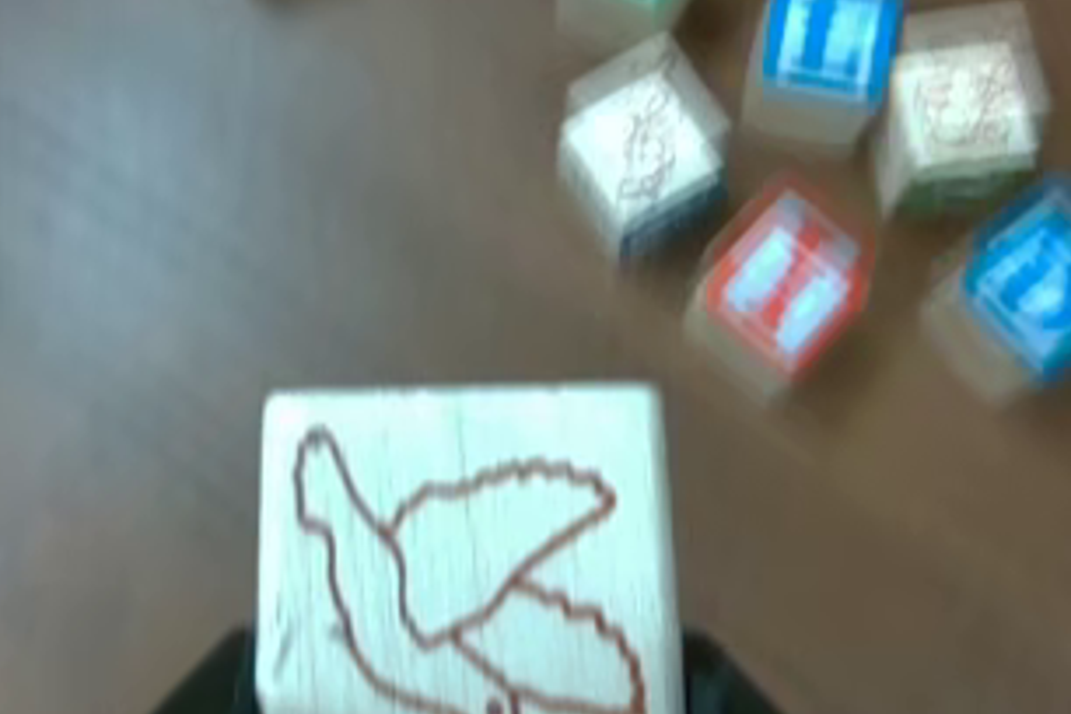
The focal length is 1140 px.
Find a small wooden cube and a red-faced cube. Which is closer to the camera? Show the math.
Small wooden cube: at (470, 677), depth ≈ 7.9 cm
Red-faced cube: at (782, 292), depth ≈ 26.7 cm
Comparison: 7.9 < 26.7
Answer: small wooden cube
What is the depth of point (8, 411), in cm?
29.7
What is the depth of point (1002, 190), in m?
0.293
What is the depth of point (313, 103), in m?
0.320
